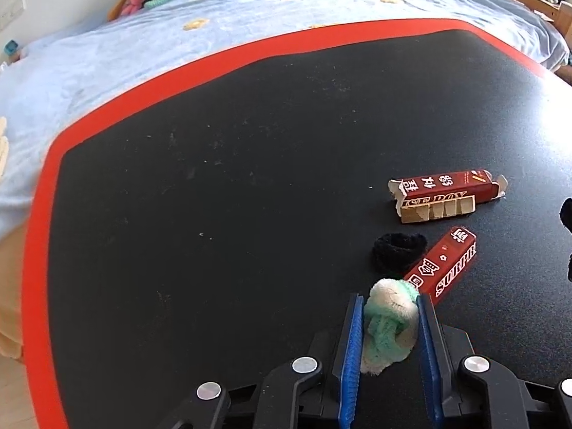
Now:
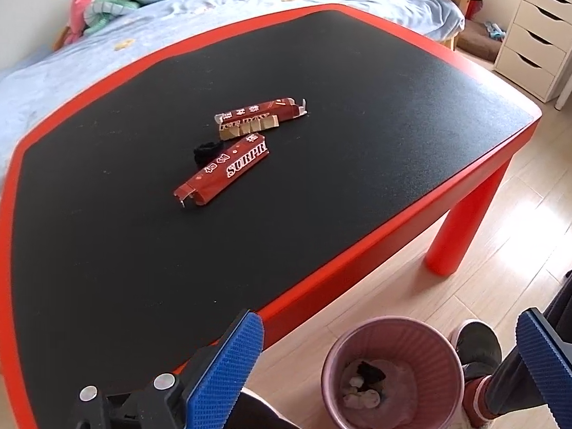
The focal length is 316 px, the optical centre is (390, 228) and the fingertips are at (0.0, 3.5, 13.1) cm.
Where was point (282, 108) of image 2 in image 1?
[480, 186]
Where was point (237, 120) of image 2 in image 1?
[426, 196]
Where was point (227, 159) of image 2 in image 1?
[435, 270]
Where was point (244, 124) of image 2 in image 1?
[435, 203]
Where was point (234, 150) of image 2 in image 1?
[441, 255]
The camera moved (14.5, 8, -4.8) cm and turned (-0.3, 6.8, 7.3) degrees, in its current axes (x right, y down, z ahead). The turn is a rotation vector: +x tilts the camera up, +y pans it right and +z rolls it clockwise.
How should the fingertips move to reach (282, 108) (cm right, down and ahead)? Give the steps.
Same point in image 1: (480, 186)
Lens distortion: too large to triangulate
Depth ≈ 28.8 cm
Right of the camera ≈ -10.8 cm
Down from the camera ≈ -12.0 cm
From the fingertips = (right, down, depth) − fingertips = (-10.8, -12.0, 28.8) − (0.0, 3.5, 13.1) = (-10.8, -15.5, 15.7) cm
Would the fingertips close on that exact spot? no
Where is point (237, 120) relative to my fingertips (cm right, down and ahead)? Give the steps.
Same point in image 1: (426, 196)
Lens distortion: too large to triangulate
Depth ≈ 27.1 cm
Right of the camera ≈ -14.9 cm
Down from the camera ≈ -10.5 cm
From the fingertips = (right, down, depth) − fingertips = (-14.9, -10.5, 27.1) − (0.0, 3.5, 13.1) = (-14.9, -14.0, 14.0) cm
Would the fingertips close on that exact spot? no
